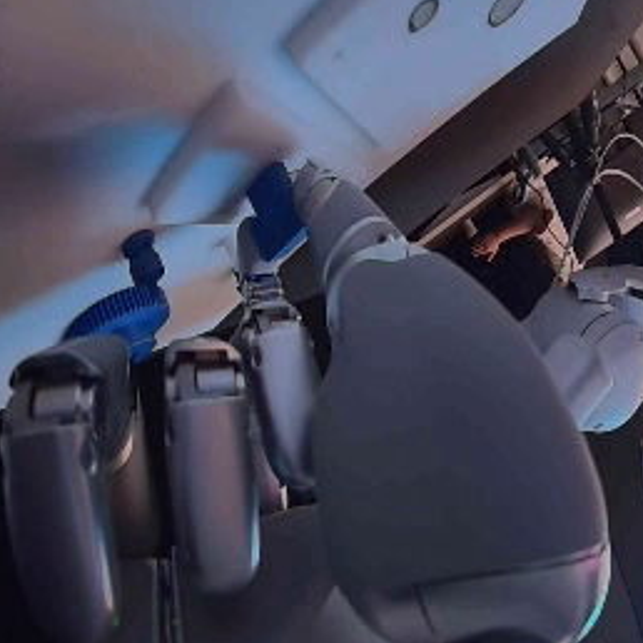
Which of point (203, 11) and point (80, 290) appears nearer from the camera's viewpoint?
point (203, 11)

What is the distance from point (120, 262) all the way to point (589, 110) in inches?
30.83

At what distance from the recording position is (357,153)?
0.169 m

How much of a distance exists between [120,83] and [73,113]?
13mm

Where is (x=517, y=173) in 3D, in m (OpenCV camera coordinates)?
(0.868, -0.528, 1.276)

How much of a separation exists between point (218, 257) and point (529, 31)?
205mm

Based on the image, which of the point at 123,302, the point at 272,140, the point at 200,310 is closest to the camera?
the point at 272,140

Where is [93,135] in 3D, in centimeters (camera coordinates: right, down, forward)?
(-6.0, -3.8, 7.1)

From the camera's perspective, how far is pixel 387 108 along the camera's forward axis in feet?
0.447

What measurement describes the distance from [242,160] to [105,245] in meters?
0.059

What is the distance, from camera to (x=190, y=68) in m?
0.074

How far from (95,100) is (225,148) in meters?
0.044

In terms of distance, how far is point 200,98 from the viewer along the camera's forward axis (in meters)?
0.085

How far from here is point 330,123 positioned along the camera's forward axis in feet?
0.436

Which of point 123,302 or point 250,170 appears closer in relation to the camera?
point 250,170

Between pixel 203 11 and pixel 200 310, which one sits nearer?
pixel 203 11

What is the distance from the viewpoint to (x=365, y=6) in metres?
0.077

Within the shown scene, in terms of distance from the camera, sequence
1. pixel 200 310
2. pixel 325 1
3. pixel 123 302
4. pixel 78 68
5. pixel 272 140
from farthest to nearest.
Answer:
pixel 200 310, pixel 123 302, pixel 272 140, pixel 325 1, pixel 78 68

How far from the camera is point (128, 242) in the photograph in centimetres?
12.1

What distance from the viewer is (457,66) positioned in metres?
0.132

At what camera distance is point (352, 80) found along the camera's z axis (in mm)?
105

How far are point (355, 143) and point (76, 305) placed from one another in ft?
0.487

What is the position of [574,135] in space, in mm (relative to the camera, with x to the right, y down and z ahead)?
(538, -317, 545)
